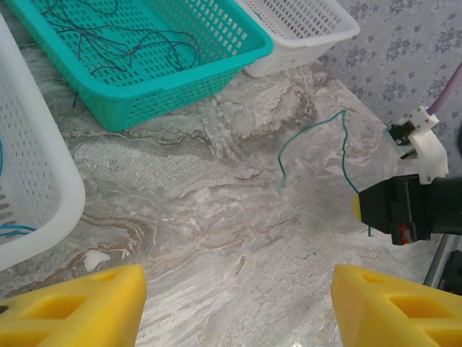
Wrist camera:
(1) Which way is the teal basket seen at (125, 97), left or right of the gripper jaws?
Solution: left
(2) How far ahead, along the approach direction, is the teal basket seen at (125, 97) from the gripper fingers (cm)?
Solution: approx. 17.7 centimetres
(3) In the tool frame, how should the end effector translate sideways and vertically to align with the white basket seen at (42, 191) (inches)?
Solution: 6.1 inches to the left; 1.4 inches down
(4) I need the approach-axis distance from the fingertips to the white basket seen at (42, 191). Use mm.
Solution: approx. 122 millimetres
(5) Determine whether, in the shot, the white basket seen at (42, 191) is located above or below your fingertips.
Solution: above
